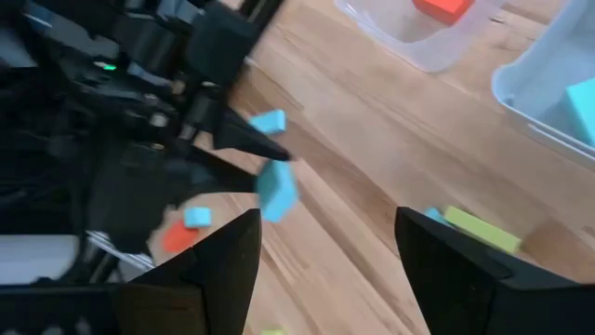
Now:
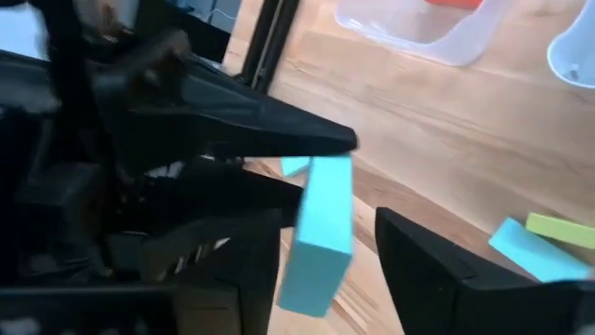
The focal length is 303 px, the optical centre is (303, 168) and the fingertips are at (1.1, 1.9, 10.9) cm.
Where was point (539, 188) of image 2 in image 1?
[461, 188]
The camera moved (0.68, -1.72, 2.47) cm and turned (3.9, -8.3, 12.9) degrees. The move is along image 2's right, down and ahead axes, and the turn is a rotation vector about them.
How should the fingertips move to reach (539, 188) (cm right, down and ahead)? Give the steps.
Match in image 1: (461, 188)
Lens distortion: small
Without the rotation = (461, 188) rotated by (-3.9, 8.3, -12.9) degrees = (525, 167)
Parallax in y = 167 − 188 = -21 px
Pixels from centre = 167 − 168 = -1 px
Depth = (focal length × move down − pixels from centre × move ahead) ÷ parallax = (303 × (-1.72) − (-1) × 2.47) ÷ (-21) = (-521.16 − (-2.47)) ÷ (-21) = -518.69 ÷ (-21) = 24.7 cm
Right of the camera ≈ 19.5 cm
Down from the camera ≈ 1.6 cm
From the fingertips = (right, down, depth) − fingertips = (19.5, 1.6, 24.7) − (1.1, 1.9, 10.9) = (18.4, -0.3, 13.8) cm
Between the fingers? no
